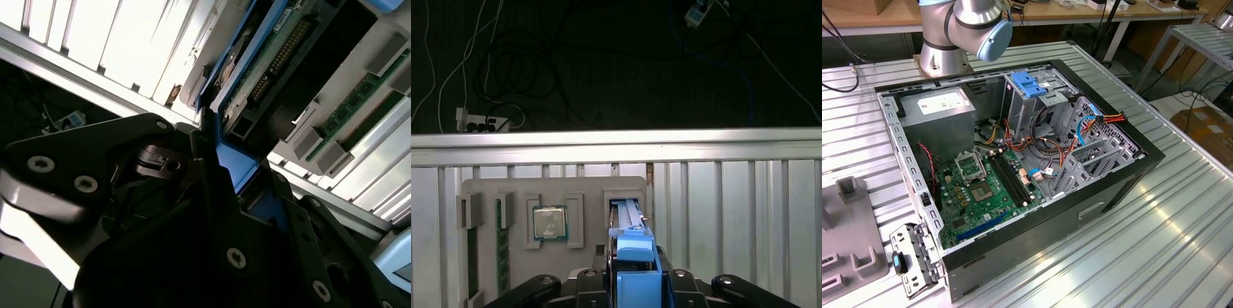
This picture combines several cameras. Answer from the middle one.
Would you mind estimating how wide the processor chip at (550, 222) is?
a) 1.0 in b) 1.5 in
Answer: b)
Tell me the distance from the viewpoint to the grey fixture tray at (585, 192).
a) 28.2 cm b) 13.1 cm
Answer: a)
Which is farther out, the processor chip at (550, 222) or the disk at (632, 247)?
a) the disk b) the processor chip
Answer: b)
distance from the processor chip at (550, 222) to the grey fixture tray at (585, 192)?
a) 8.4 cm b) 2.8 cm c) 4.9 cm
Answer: c)
